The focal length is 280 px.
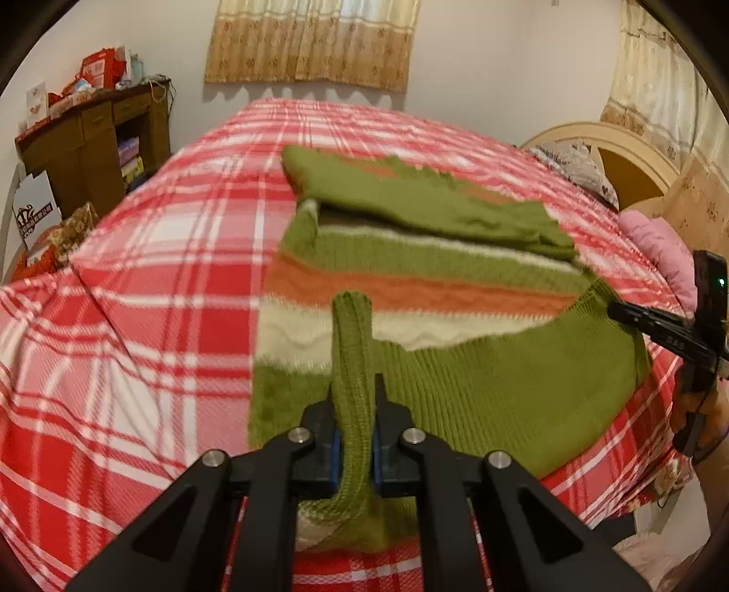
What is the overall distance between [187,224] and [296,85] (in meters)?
2.041

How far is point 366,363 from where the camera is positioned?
0.353ft

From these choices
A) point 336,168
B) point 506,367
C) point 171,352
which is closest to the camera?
point 171,352

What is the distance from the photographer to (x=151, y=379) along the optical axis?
0.379ft

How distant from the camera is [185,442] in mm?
104

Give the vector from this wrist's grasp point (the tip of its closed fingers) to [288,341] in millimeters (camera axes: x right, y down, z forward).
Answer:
(-35, -19, 13)

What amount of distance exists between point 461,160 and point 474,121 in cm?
197.5

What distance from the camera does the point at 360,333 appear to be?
116 mm

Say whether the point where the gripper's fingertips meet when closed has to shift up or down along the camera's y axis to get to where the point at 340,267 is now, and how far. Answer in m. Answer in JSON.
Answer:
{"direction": "up", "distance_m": 0.066}

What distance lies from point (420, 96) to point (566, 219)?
1900 mm

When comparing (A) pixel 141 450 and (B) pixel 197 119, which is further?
(B) pixel 197 119

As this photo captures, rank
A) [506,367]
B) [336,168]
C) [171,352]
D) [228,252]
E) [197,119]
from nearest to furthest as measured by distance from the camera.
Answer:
[171,352] < [506,367] < [228,252] < [336,168] < [197,119]

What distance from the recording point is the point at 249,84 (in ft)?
4.571

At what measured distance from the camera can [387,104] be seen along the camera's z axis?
1.704 m

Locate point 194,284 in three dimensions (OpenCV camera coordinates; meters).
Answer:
(-0.104, -0.017, 0.159)

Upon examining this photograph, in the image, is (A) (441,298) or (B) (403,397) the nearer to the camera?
(B) (403,397)

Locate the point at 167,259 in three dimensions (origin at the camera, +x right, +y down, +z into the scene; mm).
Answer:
(-138, -38, 168)

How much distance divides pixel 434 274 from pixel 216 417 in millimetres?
178

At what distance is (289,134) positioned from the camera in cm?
44.6

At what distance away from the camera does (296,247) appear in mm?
183

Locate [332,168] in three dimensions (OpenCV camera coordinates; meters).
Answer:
(-0.024, -0.153, 0.269)

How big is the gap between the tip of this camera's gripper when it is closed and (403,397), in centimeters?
2.6

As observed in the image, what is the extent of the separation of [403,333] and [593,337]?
18.5cm

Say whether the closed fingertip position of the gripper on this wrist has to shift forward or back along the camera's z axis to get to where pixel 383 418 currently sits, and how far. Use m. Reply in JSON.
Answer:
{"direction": "back", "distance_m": 0.043}

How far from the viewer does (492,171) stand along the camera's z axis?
561mm

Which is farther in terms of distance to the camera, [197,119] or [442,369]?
[197,119]

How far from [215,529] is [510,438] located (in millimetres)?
145
